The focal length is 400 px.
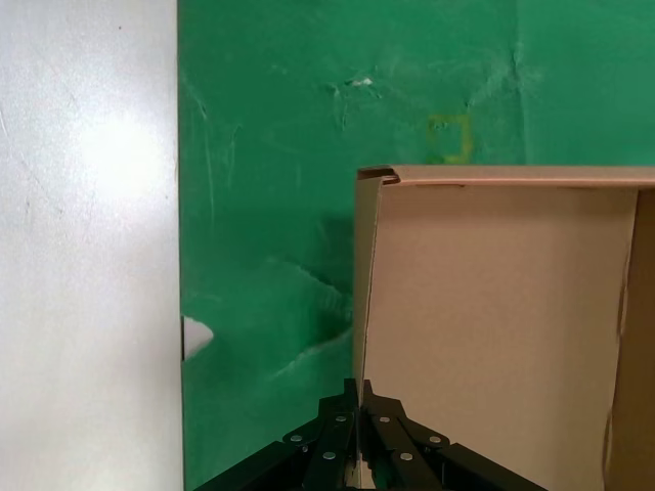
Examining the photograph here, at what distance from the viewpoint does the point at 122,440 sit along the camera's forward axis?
0.219 m

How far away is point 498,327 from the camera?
229 millimetres

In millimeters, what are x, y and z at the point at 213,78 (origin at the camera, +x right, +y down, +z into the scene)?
(-70, -103, 241)

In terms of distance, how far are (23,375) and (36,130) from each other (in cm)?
12.7

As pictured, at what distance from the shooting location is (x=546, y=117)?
1.117 ft

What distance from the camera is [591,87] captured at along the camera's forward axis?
362 mm

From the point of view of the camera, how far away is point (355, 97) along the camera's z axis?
0.275 metres

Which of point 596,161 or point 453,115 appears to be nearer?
point 453,115

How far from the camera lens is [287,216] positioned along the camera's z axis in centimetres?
25.6

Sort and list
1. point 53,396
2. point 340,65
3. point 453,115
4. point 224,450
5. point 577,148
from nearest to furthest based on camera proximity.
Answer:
point 53,396, point 224,450, point 340,65, point 453,115, point 577,148

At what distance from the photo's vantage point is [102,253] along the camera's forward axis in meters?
0.217

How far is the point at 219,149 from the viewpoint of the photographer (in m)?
0.241

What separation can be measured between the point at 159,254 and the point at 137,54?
0.114m

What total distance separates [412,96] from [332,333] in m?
0.180

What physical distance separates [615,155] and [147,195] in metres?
0.402

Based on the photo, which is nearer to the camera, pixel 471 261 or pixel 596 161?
pixel 471 261

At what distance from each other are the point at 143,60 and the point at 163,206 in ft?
0.275

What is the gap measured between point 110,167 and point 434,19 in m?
0.252

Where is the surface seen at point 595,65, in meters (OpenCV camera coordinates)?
(0.244, -0.168, 0.365)

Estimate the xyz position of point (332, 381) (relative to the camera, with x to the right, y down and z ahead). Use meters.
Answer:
(0.002, 0.088, 0.264)

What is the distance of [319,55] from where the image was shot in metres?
0.266

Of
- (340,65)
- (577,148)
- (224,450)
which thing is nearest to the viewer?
(224,450)

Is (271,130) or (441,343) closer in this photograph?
(441,343)
